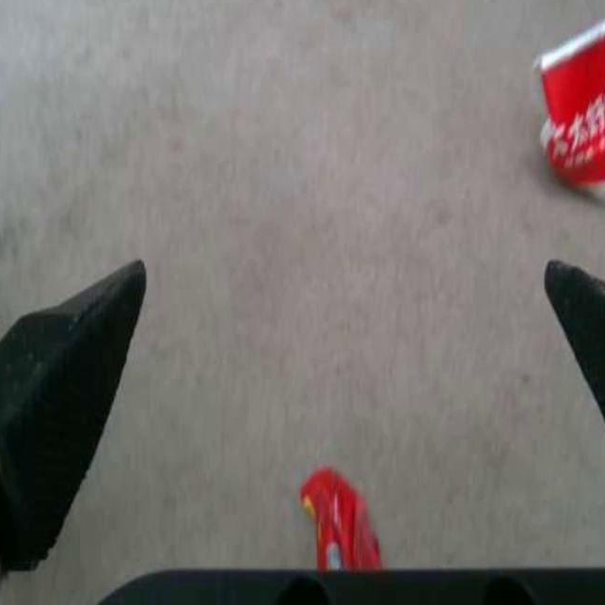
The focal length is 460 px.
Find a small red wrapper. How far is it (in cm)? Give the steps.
Position in the image: (339, 525)
Endpoints: (316, 528), (368, 514)
Span in the image = √((368 - 316)² + (528 - 514)²) = 54 px
Actual span ≈ 3.0 cm
Distance from the camera = focal length · actual span / span in the image = 460 · 3.0 / 54 = 25.6 cm
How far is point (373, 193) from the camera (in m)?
0.354
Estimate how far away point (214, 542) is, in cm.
24.6
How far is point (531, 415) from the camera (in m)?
0.294
